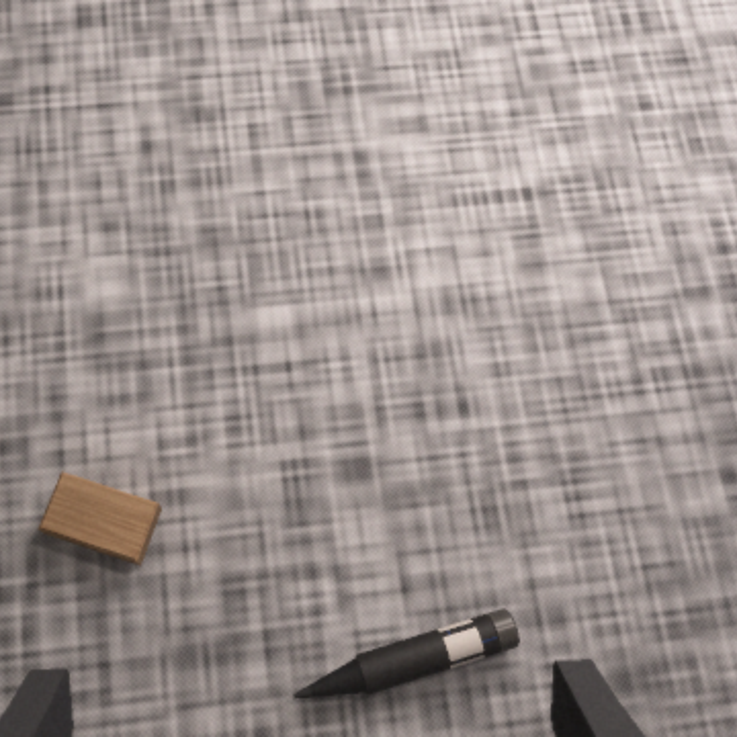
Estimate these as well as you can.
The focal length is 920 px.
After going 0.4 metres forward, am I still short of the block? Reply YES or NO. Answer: NO
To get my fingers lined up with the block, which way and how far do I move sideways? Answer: left: 0.093 metres
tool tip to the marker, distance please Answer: 0.263 metres
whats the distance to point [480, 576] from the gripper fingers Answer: 0.293 metres
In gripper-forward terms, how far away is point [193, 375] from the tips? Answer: 0.306 metres
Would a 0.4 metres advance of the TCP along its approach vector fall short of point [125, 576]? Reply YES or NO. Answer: NO
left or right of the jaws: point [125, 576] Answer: left
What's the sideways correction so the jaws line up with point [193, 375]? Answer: left: 0.056 metres
